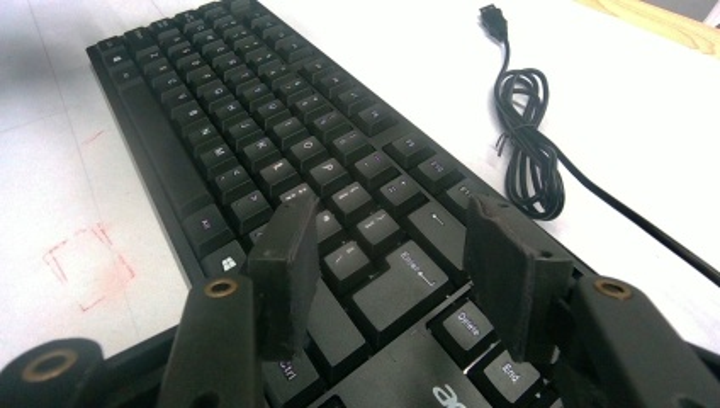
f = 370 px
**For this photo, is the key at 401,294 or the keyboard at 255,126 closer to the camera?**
The key.

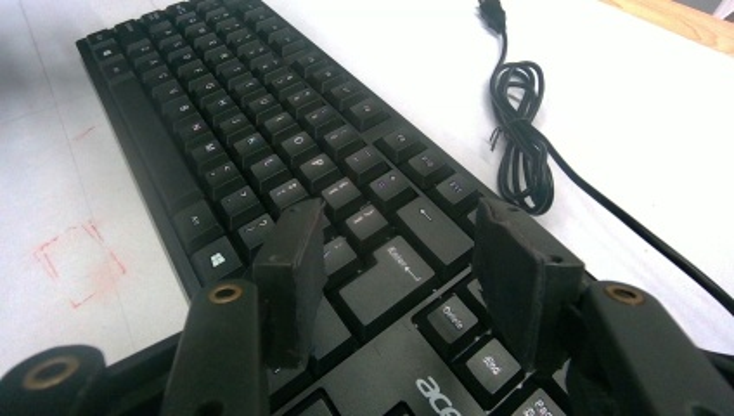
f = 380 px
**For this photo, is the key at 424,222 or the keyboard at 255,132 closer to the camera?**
The key.

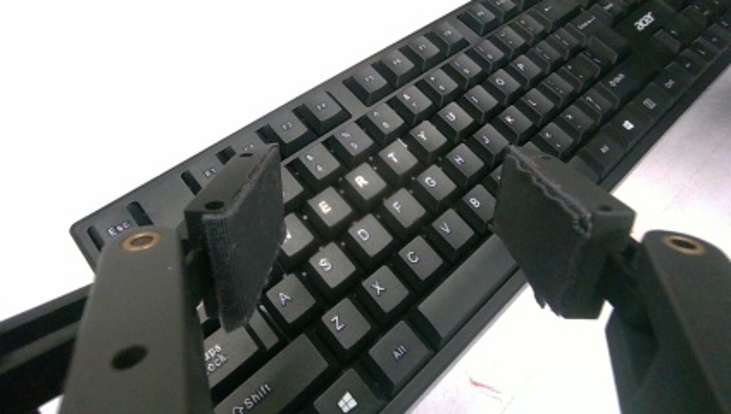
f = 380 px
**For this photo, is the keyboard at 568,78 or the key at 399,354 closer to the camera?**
The key.

